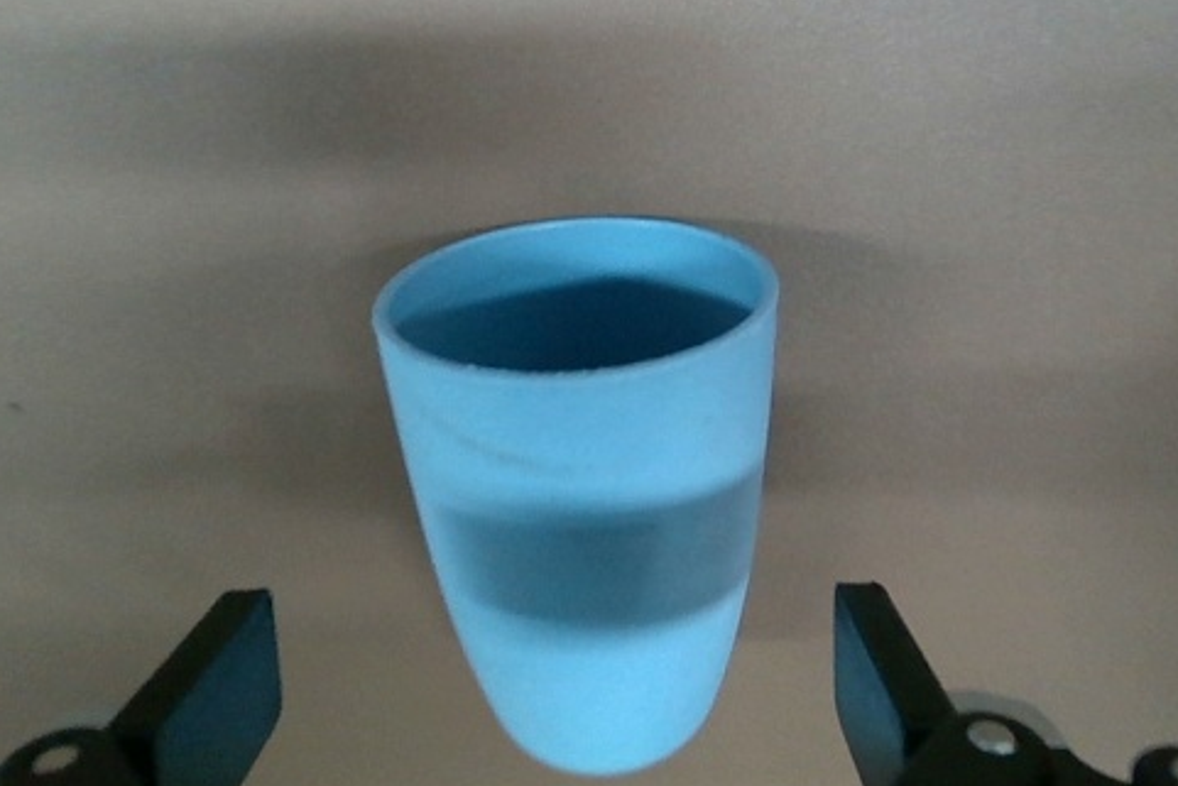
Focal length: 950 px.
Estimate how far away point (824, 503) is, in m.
0.245
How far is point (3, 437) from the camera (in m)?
0.245
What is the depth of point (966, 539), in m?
0.247
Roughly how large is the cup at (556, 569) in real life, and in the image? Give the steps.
True size ≈ 12.3 cm
Edges: (543, 761), (581, 219)
Size in the image = √((581 - 543)² + (761 - 219)²) = 543 px
